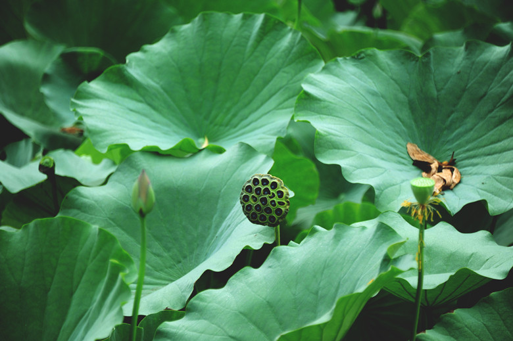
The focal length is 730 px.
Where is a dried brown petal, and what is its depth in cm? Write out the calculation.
Location: (421, 158)
Edges: (406, 144), (435, 172)
Apparent span = sqrt((435 - 406)**2 + (172 - 144)**2) = 40 px
Real span ~ 7.9 cm
Depth = focal length * real span / apparent span = 730 * 7.9 / 40 = 144.2 cm
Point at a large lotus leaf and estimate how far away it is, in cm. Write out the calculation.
Location: (202, 87)
Edges: (83, 117), (318, 56)
Apparent span = sqrt((318 - 83)**2 + (117 - 56)**2) = 243 px
Real span ~ 53.2 cm
Depth = focal length * real span / apparent span = 730 * 53.2 / 243 = 159.8 cm
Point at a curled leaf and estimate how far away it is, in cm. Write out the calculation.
Location: (435, 168)
Edges: (406, 146), (457, 184)
Apparent span = sqrt((457 - 406)**2 + (184 - 146)**2) = 64 px
Real span ~ 12.2 cm
Depth = focal length * real span / apparent span = 730 * 12.2 / 64 = 139.2 cm
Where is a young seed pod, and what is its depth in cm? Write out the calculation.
Location: (265, 200)
Edges: (254, 175), (276, 225)
Apparent span = sqrt((276 - 254)**2 + (225 - 175)**2) = 55 px
Real span ~ 9.0 cm
Depth = focal length * real span / apparent span = 730 * 9.0 / 55 = 119.5 cm
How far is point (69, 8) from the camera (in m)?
2.042
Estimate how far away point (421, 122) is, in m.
1.480
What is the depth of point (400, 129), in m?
1.462
